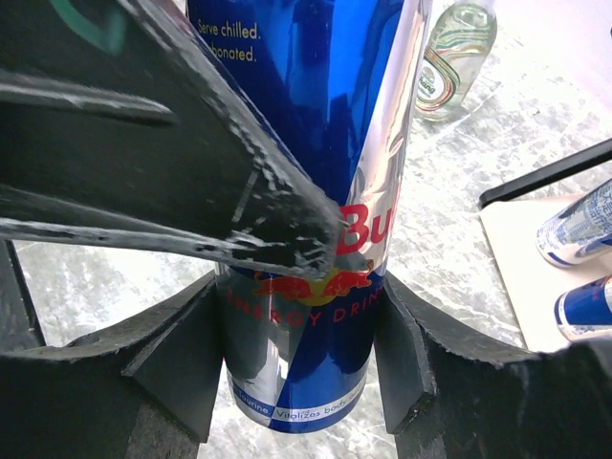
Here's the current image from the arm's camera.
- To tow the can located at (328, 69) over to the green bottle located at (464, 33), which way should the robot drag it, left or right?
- right
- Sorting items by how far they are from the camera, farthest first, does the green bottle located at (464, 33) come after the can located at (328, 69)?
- no
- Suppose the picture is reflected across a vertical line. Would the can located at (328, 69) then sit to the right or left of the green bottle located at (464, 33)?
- right
